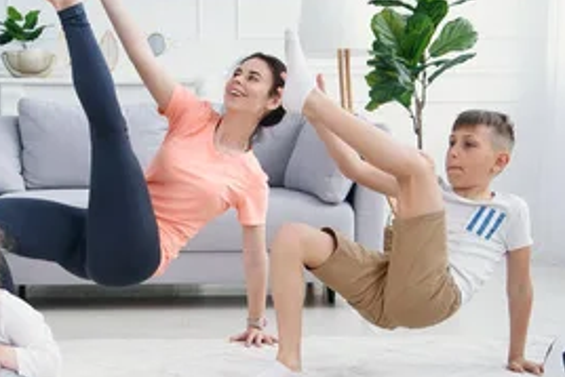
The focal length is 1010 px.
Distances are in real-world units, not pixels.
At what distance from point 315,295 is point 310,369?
4.92 ft

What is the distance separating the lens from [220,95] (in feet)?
19.6

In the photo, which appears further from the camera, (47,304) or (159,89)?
(47,304)

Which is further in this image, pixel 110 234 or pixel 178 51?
pixel 178 51

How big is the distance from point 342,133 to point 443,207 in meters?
0.32

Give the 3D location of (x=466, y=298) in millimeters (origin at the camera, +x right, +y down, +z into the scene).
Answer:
(474, 285, 2672)

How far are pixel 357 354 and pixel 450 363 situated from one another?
26 cm

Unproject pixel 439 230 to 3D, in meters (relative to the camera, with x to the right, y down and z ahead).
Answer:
(0.37, 0.10, 2.46)

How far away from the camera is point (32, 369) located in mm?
1806

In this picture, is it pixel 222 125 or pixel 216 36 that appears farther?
pixel 216 36

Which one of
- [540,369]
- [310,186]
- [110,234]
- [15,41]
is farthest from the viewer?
[15,41]

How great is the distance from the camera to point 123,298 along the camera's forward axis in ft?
13.3

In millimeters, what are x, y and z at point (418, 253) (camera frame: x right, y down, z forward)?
(323, 158, 2467)

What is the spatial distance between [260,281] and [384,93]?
6.69 feet

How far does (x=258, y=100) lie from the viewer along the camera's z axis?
2.54 m

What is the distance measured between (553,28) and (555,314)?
7.88 feet

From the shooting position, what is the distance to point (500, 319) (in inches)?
147

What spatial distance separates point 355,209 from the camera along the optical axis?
3868mm

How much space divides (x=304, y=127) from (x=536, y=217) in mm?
2376

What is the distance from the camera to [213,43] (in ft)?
20.0

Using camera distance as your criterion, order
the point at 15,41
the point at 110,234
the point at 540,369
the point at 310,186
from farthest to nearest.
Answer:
the point at 15,41, the point at 310,186, the point at 540,369, the point at 110,234

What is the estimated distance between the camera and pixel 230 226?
3.66 m

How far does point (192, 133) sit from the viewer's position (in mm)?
2526
